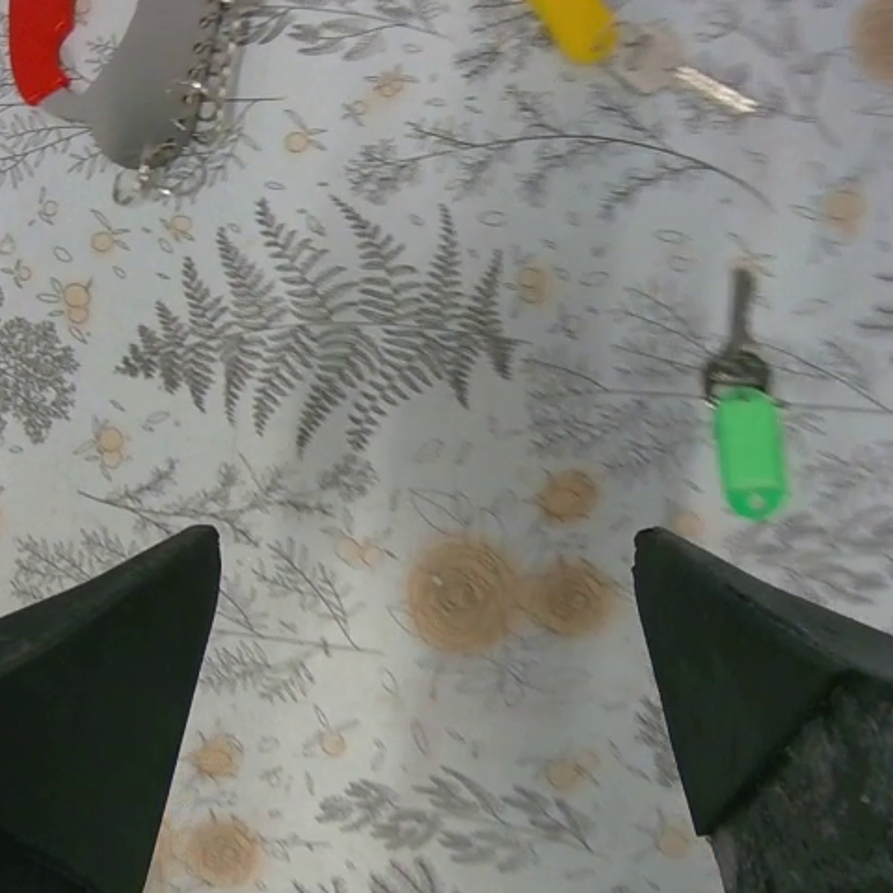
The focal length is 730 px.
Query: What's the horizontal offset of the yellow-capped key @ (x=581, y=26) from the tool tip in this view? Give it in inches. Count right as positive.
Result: +2.2
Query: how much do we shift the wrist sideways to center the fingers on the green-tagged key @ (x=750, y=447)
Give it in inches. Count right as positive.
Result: +4.6
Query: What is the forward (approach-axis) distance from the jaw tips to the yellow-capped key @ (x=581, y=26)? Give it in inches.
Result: 8.4
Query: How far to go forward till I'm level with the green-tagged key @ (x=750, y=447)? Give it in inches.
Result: 3.6
